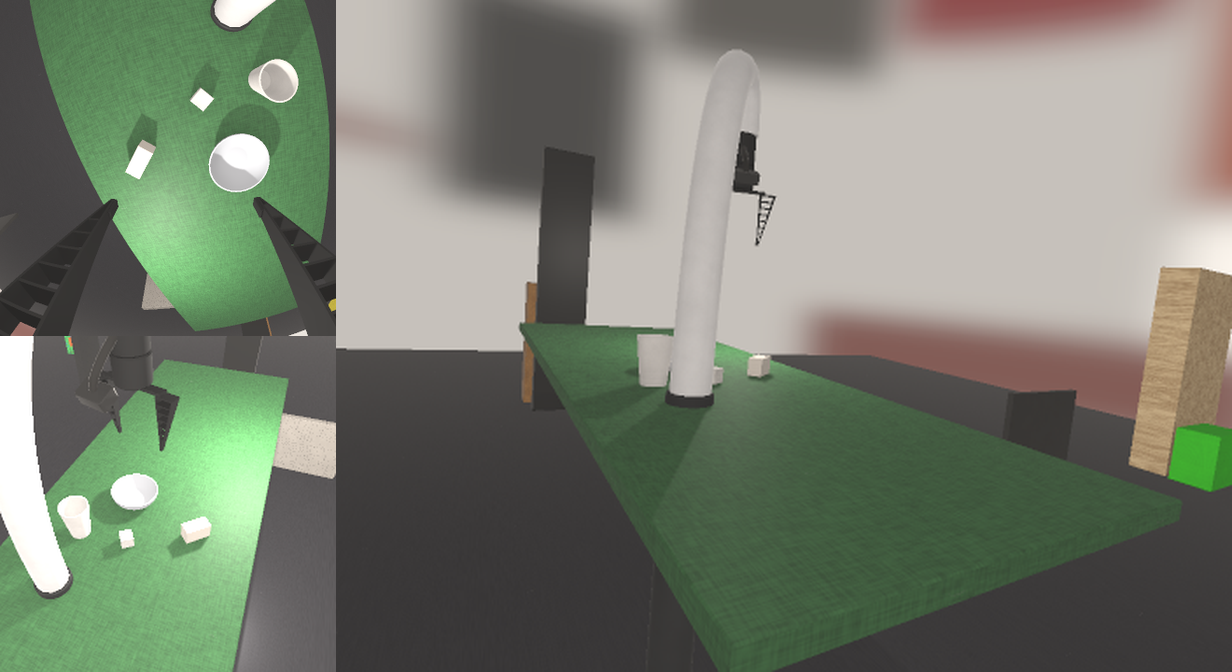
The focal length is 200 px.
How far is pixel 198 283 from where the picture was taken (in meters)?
0.680

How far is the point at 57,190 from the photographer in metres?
1.333

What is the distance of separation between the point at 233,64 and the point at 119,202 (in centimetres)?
44.7

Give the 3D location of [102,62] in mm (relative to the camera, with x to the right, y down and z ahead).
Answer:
(-152, -233, 398)

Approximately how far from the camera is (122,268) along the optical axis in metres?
1.625

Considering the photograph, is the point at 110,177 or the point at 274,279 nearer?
the point at 110,177

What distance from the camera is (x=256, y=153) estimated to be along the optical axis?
0.442 metres

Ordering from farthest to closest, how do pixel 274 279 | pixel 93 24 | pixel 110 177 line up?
pixel 274 279
pixel 110 177
pixel 93 24

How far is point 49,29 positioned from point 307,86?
646mm

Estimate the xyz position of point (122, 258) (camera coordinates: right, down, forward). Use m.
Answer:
(-0.390, 0.749, 1.559)

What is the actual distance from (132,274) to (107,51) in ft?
5.806

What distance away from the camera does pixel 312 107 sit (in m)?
0.389

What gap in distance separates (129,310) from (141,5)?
2.690 meters

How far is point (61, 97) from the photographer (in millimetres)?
436

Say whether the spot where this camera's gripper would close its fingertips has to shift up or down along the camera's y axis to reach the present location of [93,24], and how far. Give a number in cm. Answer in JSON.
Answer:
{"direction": "up", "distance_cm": 34.7}

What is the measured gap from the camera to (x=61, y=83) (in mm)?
422

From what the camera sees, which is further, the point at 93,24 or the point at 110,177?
the point at 110,177

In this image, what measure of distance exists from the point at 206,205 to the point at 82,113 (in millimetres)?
392

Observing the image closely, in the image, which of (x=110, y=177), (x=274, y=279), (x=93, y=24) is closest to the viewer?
(x=93, y=24)

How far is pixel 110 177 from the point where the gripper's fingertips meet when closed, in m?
0.404

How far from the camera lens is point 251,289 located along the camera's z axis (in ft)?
2.259

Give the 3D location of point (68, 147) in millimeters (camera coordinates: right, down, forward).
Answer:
(-634, -126, 1183)

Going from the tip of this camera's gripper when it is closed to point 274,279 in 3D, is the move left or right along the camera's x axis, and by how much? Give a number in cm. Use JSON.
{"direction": "right", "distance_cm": 41.4}

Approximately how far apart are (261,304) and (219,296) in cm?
25.9

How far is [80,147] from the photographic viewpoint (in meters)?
0.487
